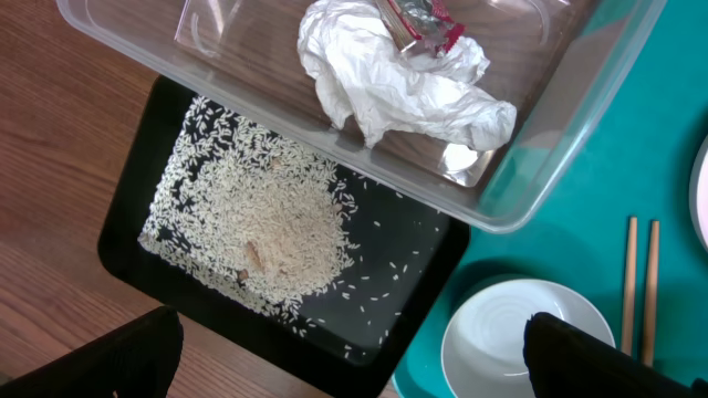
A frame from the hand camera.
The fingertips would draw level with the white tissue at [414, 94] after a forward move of 18 cm.
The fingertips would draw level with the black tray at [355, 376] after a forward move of 15 cm.
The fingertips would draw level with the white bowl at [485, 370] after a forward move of 14 cm.
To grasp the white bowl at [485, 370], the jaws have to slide right.
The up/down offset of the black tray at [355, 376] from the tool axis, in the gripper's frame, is 21 cm down.
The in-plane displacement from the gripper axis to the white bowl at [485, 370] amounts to 11 cm to the right and 20 cm down.
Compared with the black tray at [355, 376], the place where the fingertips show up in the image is higher.
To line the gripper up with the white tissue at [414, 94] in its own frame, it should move 4 cm to the right and 3 cm up.
